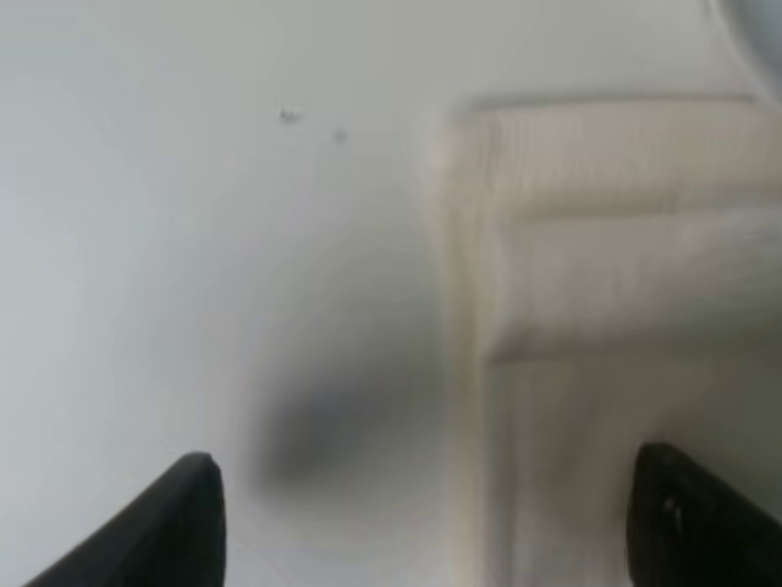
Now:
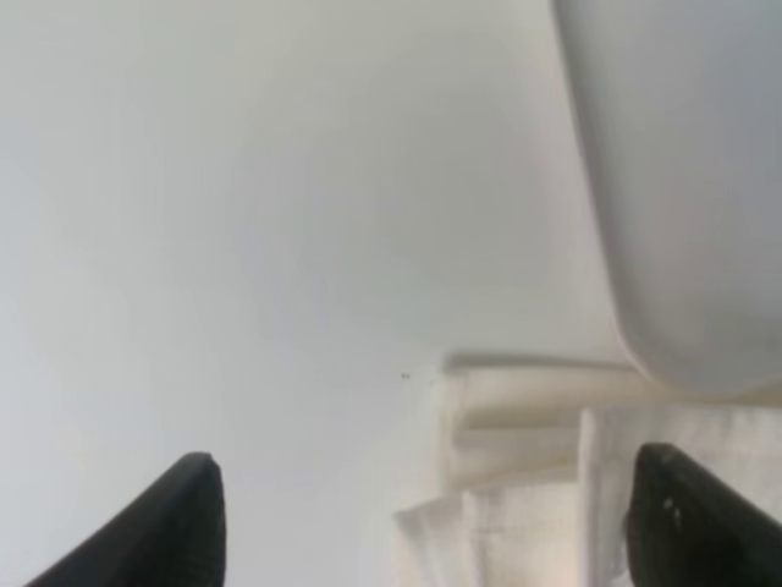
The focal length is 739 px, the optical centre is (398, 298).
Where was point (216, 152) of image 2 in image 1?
out of view
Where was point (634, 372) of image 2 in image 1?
[765, 103]
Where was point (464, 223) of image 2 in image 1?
out of view
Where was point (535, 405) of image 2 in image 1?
[565, 170]
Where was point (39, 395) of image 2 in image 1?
out of view
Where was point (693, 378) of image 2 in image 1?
out of view
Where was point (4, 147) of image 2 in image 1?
out of view
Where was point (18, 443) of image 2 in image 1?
out of view
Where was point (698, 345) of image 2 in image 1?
out of view
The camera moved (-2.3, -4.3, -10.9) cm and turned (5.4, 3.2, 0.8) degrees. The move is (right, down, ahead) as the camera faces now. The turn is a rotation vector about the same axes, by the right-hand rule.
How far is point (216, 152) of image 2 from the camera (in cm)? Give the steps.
Match in image 1: out of view, so can't triangulate
Depth ≈ 21.3 cm
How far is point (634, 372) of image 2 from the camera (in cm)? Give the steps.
Match in image 1: (765, 103)
Lens distortion: small
Corrected for the turn = (765, 103) rotated by (-5.4, -3.2, -0.8) degrees = (706, 175)
Parallax in y = 175 − 372 = -197 px
Pixels from centre = 175 − 298 = -123 px
Depth = (focal length × move down − pixels from centre × move ahead) / parallax = (739 × (-4.3) − (-123) × (-10.9)) / (-197) = (-3177.7 − 1340.7) / (-197) = -4518.4 / (-197) = 22.9 cm
